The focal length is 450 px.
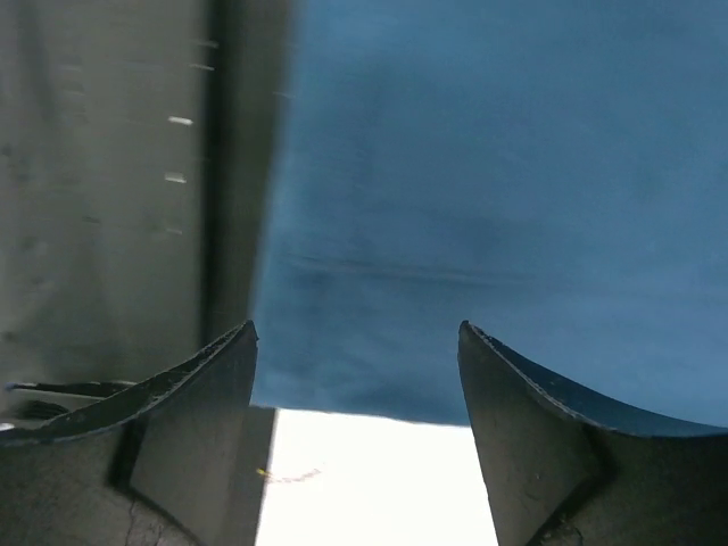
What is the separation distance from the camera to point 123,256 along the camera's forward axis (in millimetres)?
164

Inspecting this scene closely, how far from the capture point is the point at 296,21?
12.6 cm

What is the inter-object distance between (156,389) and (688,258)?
0.631ft

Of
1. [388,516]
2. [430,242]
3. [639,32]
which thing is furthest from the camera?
[388,516]

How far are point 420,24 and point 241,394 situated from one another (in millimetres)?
118

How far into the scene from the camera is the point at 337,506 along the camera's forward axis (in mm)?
269

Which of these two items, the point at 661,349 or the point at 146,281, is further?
the point at 661,349

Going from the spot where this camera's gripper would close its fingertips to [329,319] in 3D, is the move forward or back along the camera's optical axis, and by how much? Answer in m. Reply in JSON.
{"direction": "forward", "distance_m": 0.037}

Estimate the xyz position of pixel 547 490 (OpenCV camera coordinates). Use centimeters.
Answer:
(3.3, 3.9, 7.8)

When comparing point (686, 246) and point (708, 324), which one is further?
point (708, 324)

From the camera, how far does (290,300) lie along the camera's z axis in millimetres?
181

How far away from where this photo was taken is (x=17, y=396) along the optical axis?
0.197m

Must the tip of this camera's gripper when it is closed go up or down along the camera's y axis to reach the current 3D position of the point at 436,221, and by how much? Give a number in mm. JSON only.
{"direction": "up", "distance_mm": 40}

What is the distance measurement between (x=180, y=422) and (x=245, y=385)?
1.87 inches

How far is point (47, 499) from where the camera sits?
5.4 centimetres

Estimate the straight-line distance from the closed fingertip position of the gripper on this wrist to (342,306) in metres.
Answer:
0.035

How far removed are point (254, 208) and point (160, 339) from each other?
0.246 feet

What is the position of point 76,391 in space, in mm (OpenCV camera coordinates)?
(-129, 53, 199)

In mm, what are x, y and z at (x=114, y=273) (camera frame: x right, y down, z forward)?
(-94, 0, 168)

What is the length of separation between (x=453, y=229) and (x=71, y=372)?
6.90 inches

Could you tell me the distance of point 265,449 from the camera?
239mm

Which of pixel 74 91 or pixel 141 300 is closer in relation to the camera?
pixel 74 91

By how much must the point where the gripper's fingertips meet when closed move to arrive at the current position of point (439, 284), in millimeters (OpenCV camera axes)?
(33, -16, 30)

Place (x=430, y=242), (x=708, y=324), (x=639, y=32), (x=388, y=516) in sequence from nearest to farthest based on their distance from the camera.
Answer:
1. (x=639, y=32)
2. (x=430, y=242)
3. (x=708, y=324)
4. (x=388, y=516)

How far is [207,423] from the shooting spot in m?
0.101

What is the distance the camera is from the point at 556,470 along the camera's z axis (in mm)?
75

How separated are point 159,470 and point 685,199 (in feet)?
0.606
